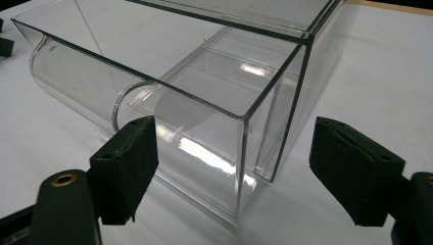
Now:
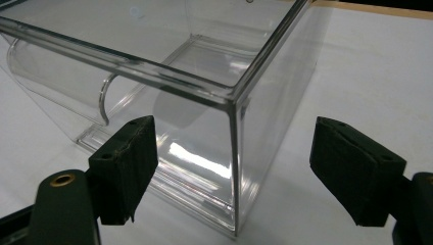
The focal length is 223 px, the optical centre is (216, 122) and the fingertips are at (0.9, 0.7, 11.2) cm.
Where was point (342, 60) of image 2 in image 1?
[367, 51]
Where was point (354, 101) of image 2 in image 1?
[376, 87]
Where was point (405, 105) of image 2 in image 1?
[424, 92]
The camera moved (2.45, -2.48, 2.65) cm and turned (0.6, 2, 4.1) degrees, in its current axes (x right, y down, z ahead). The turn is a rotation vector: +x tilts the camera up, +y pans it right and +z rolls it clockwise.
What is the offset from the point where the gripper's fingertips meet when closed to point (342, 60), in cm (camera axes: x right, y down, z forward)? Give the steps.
In image 1: (367, 51)
Lens distortion: small
Corrected for the turn = (367, 51) rotated by (-0.6, -2, -4.1) degrees = (350, 45)
Parallax in y = 45 − 60 = -15 px
Pixels from centre = 45 − 122 = -77 px
Depth = (focal length × move down − pixels from centre × move ahead) / parallax = (223 × (-2.48) − (-77) × 2.65) / (-15) = (-553.04 − (-204.05)) / (-15) = -348.99 / (-15) = 23.3 cm
Right of the camera ≈ 13.4 cm
Down from the camera ≈ -6.5 cm
From the fingertips = (right, down, depth) − fingertips = (13.4, -6.5, 23.3) − (0.9, 0.7, 11.2) = (12.5, -7.2, 12.1) cm
Between the fingers? no
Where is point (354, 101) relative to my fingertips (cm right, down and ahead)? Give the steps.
In image 1: (376, 87)
Lens distortion: small
Corrected for the turn = (376, 87) rotated by (-0.6, -2, -4.1) degrees = (361, 79)
Parallax in y = 79 − 101 = -22 px
Pixels from centre = 79 − 122 = -43 px
Depth = (focal length × move down − pixels from centre × move ahead) / parallax = (223 × (-2.48) − (-43) × 2.65) / (-22) = (-553.04 − (-113.95)) / (-22) = -439.09 / (-22) = 20.0 cm
Right of the camera ≈ 12.6 cm
Down from the camera ≈ -1.9 cm
From the fingertips = (right, down, depth) − fingertips = (12.6, -1.9, 20.0) − (0.9, 0.7, 11.2) = (11.7, -2.6, 8.8) cm
Between the fingers? no
